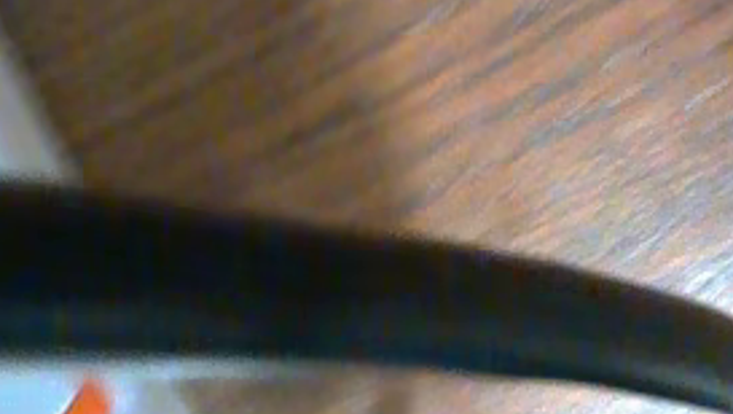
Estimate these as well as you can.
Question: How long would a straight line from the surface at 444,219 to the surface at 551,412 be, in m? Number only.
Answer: 0.030

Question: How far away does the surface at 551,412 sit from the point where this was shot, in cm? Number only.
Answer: 12.3

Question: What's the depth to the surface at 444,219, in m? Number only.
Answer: 0.117

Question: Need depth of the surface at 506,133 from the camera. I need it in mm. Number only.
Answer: 115

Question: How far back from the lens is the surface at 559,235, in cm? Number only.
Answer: 11.8

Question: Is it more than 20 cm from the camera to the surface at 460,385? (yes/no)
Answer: no

